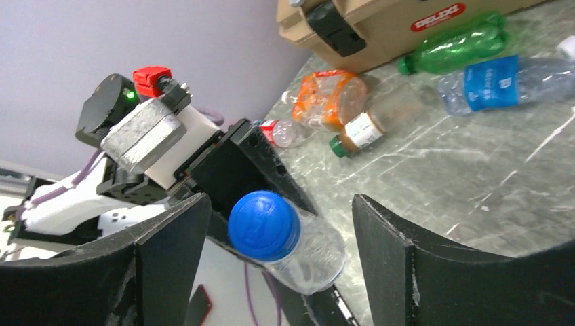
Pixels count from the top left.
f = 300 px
Input: I need to know whether the blue-capped bottle at (508, 81) is less than 70 cm from the hand's fingertips. Return a boolean.
Output: true
